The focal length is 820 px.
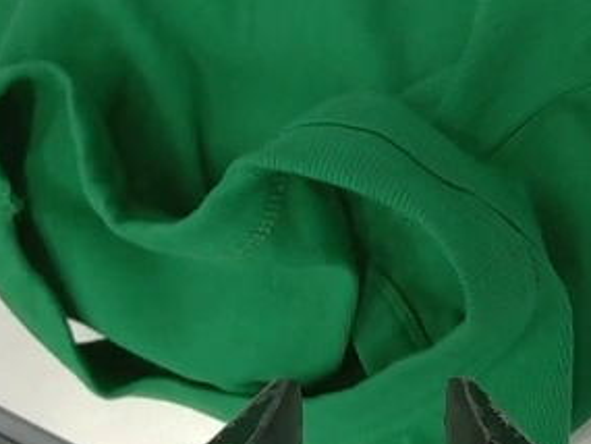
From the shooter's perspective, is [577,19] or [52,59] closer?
[577,19]

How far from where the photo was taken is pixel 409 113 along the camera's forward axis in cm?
22.6

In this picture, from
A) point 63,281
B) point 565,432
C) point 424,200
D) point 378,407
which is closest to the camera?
point 424,200

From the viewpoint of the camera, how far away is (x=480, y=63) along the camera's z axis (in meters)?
0.226

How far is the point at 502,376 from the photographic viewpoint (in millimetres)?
226

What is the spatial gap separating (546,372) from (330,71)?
0.393 feet

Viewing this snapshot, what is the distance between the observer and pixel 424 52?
25.4 centimetres

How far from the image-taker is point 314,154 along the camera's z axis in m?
0.210

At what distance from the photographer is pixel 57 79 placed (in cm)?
28.3

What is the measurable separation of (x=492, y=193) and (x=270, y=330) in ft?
0.316

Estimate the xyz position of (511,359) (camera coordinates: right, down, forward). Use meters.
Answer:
(0.061, 0.039, 0.224)

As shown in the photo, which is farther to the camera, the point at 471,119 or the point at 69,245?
the point at 69,245

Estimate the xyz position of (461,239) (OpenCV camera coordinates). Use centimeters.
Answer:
(4.1, 0.4, 19.7)

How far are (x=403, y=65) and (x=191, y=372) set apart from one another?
0.429 ft

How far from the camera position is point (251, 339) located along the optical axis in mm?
280

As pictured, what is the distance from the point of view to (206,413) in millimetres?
315

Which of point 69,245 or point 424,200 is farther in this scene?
point 69,245

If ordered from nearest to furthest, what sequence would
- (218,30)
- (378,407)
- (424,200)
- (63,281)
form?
(424,200), (378,407), (218,30), (63,281)

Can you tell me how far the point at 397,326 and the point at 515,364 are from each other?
0.178ft

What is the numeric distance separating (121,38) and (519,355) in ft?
0.574

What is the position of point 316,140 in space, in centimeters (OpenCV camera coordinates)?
(0.6, -2.1, 21.3)

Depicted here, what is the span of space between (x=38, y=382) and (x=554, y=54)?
0.926 feet

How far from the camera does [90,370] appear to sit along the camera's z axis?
0.311 meters
